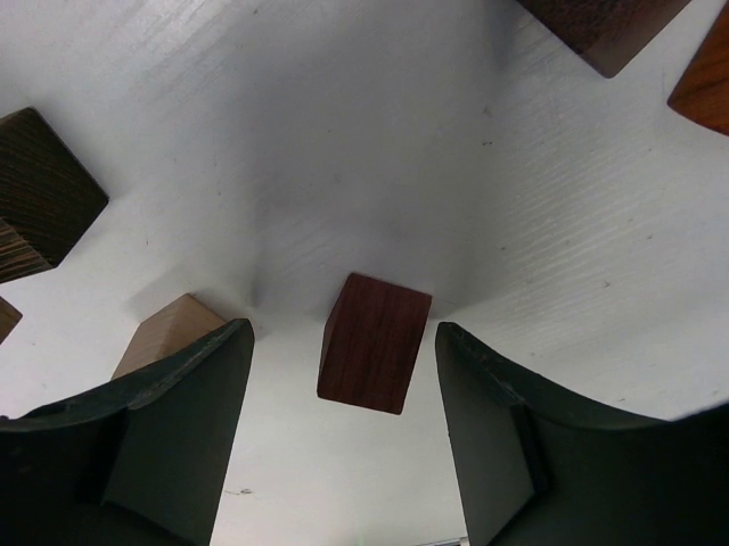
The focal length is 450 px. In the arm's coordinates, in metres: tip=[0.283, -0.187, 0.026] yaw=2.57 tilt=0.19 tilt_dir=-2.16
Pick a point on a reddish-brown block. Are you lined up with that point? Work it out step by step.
Reddish-brown block: pixel (376, 324)
Going straight down, the gripper lands at: (343, 330)
Offset right in the image ≈ 0.011 m
Offset up in the image ≈ 0.006 m
Image right, in the arm's axes = (cos(yaw), sin(yaw)) = (cos(2.57), sin(2.57)) = (-0.841, 0.541)
Image up, in the arm's axes = (-sin(yaw), cos(yaw)) = (-0.541, -0.841)
Move = offset right × image right + offset up × image up = 0.011 × (-0.841, 0.541) + 0.006 × (-0.541, -0.841) = (-0.012, 0.001) m
New position = tip + move = (0.283, -0.187) + (-0.012, 0.001) = (0.271, -0.186) m
Length of the move = √((-0.012)² + 0.001²) = 0.012 m
Lined up (within 0.02 m)? 0.012 < 0.02, so yes
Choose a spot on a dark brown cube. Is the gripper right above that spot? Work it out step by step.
Dark brown cube: pixel (51, 199)
Going straight down, the gripper lands at: (343, 330)
Offset right in the image ≈ -0.072 m
Offset up in the image ≈ 0.054 m
Image right, in the arm's axes = (cos(yaw), sin(yaw)) = (cos(2.57), sin(2.57)) = (-0.841, 0.541)
Image up, in the arm's axes = (-sin(yaw), cos(yaw)) = (-0.541, -0.841)
Move = offset right × image right + offset up × image up = -0.072 × (-0.841, 0.541) + 0.054 × (-0.541, -0.841) = (0.031, -0.084) m
New position = tip + move = (0.283, -0.187) + (0.031, -0.084) = (0.314, -0.271) m
Length of the move = √(0.031² + (-0.084)²) = 0.090 m
Lined up (within 0.02 m)? 0.090 ≥ 0.02, so no
